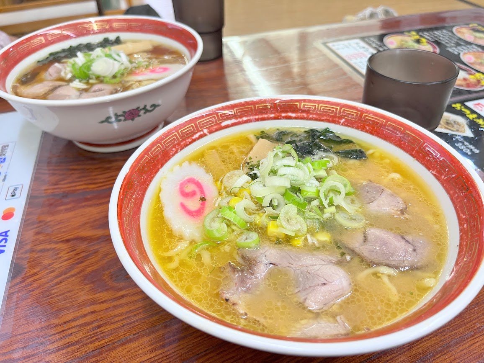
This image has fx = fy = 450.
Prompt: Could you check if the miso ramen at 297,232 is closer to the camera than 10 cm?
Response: No

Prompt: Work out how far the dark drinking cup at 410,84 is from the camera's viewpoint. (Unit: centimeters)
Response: 34 cm.

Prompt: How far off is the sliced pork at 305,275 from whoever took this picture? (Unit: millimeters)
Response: It's about 255 mm away.

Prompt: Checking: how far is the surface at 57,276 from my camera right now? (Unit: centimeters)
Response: Roughly 28 cm.

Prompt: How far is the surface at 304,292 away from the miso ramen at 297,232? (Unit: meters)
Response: About 0.04 m.

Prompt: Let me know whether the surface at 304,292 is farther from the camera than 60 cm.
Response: No

